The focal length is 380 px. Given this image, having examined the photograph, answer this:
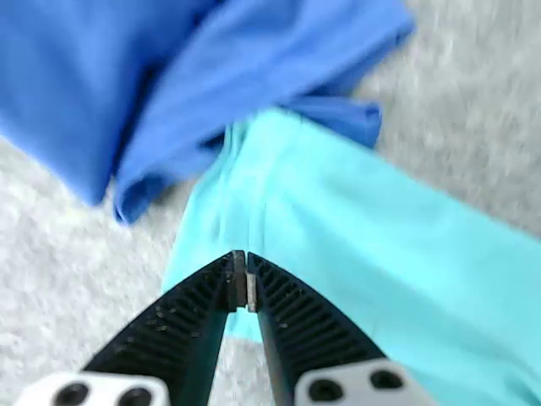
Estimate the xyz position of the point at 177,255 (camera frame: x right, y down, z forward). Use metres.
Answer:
(-0.036, 0.025, 0.171)

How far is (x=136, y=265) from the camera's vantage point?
0.191 metres

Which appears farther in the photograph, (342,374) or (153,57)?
(153,57)

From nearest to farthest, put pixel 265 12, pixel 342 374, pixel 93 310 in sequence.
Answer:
pixel 342 374, pixel 265 12, pixel 93 310

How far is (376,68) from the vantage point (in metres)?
0.159

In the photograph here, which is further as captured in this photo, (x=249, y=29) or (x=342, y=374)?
(x=249, y=29)

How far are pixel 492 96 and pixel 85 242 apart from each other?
0.639 ft

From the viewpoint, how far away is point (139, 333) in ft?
0.295

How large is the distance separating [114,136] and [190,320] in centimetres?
9.0

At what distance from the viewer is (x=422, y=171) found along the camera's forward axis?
171 millimetres

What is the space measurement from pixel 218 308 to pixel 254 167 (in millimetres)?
67

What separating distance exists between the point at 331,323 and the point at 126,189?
0.106 meters

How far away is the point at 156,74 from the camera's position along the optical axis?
158 mm

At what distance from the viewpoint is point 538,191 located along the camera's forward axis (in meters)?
0.172

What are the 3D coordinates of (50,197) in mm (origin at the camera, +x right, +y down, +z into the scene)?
(-98, -1, 181)

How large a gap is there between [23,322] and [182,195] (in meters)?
0.111

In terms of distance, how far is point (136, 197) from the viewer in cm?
16.8

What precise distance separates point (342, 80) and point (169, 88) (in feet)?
0.233

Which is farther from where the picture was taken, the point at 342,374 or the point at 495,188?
the point at 495,188

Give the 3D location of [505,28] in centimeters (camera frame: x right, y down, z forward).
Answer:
(9.9, -6.9, 15.5)

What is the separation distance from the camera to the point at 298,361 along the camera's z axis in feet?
0.269

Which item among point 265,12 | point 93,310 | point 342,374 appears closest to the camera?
point 342,374

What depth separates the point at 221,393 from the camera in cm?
21.2
